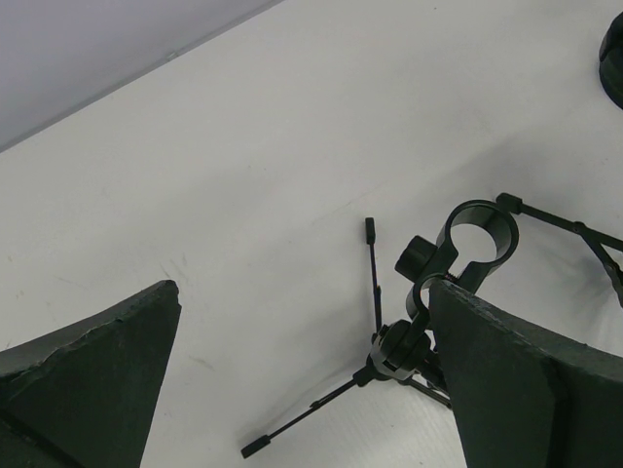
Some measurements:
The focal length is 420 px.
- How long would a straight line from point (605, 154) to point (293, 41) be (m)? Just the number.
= 0.324
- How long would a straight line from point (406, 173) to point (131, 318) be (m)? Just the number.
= 0.321
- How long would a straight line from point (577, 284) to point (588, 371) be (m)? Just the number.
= 0.315
